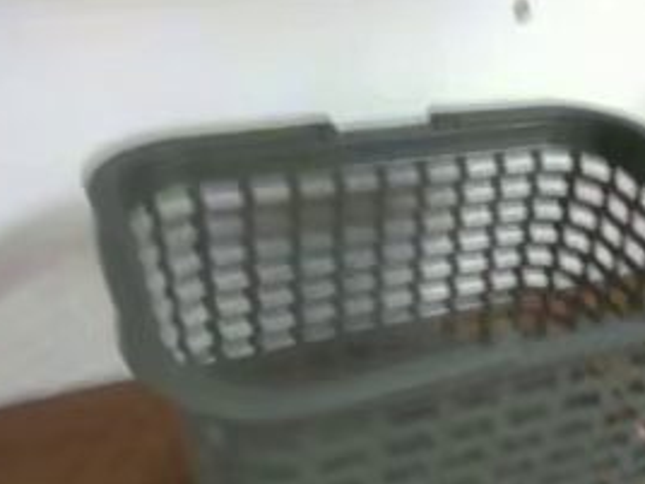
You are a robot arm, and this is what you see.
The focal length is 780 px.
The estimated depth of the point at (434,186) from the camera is 25.6 inches.
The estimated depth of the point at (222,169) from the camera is 22.8 inches.
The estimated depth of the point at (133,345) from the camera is 14.5 inches.
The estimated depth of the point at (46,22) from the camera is 24.1 inches.
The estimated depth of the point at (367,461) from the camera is 15.1 inches.
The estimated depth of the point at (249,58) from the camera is 26.5 inches.
